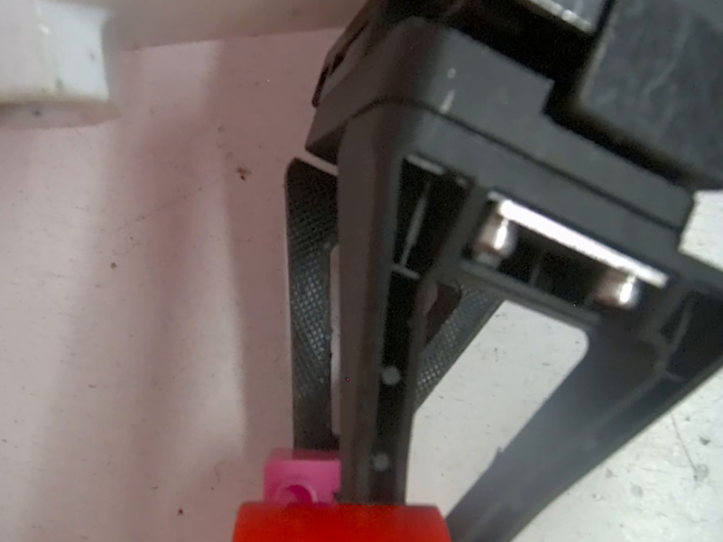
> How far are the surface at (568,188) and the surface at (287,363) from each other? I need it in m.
around 0.107 meters
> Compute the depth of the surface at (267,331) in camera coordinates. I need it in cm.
around 17.5 centimeters
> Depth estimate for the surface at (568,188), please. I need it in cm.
around 8.5 centimeters
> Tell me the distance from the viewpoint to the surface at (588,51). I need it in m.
around 0.081 meters
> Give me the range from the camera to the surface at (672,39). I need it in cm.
around 8.2 centimeters
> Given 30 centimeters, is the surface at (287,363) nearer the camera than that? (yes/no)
yes
